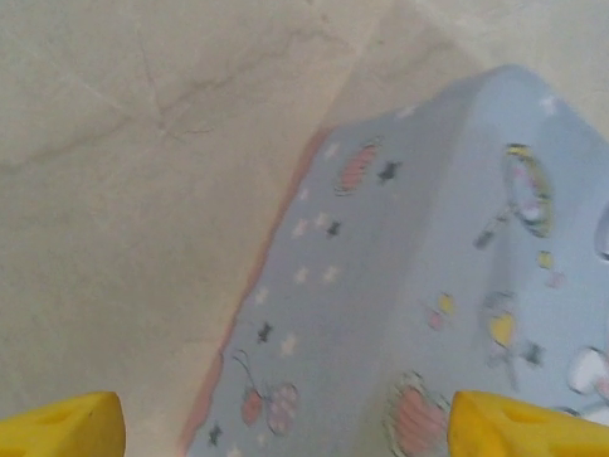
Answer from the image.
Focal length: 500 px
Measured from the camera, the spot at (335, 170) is 14.9 cm away.
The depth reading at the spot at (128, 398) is 14.0 cm.
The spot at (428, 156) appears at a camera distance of 11.0 cm.
